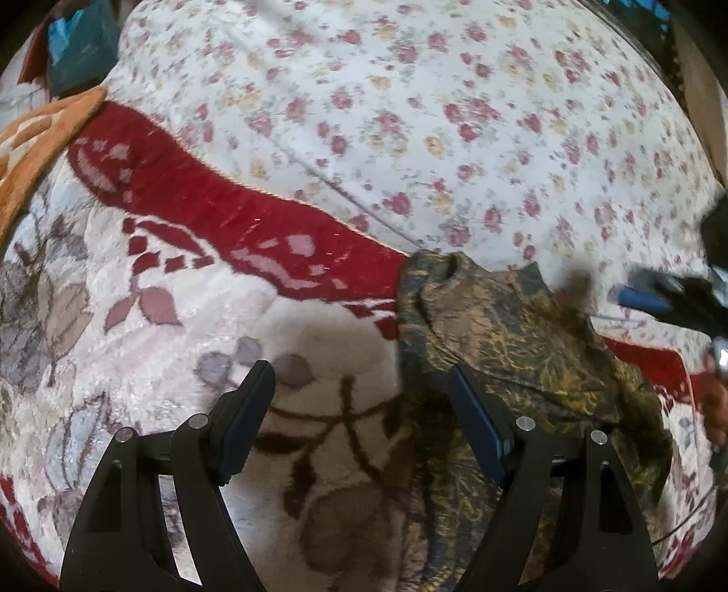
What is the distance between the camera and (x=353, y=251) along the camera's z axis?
29.1cm

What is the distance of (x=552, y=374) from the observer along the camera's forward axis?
0.215 metres

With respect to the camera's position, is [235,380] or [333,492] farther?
[235,380]

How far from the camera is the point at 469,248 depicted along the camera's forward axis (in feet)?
1.029

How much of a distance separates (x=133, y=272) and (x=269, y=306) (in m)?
0.145

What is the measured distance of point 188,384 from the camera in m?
0.135

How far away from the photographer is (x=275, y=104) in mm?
262

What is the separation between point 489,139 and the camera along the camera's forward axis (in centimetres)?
26.5

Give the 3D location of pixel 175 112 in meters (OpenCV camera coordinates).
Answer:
(-0.254, -0.256, 0.259)

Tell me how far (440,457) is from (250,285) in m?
0.176

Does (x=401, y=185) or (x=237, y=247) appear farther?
(x=401, y=185)

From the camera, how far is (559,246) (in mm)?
298

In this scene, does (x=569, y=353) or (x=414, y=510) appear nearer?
(x=414, y=510)

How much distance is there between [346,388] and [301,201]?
0.231 meters

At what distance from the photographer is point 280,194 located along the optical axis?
30.9 centimetres

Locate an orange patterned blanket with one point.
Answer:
(32,150)

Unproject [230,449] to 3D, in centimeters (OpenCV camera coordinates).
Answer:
(-3.8, 4.4, 6.6)

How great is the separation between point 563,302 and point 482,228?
17.6 centimetres
